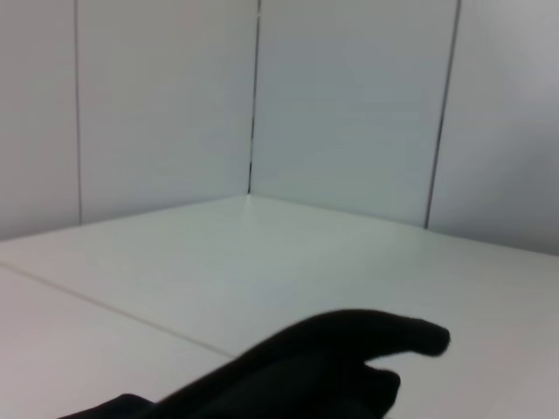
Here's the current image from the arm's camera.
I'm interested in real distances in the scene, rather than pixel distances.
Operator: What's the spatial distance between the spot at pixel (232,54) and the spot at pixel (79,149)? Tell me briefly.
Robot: It comes to 36.0 centimeters.
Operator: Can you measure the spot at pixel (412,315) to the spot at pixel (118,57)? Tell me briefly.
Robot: Looks like 60.0 centimeters.
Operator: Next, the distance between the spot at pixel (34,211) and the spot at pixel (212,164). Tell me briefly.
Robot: Roughly 35.9 centimeters.
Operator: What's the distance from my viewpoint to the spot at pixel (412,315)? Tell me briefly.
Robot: 56.7 centimeters, roughly.
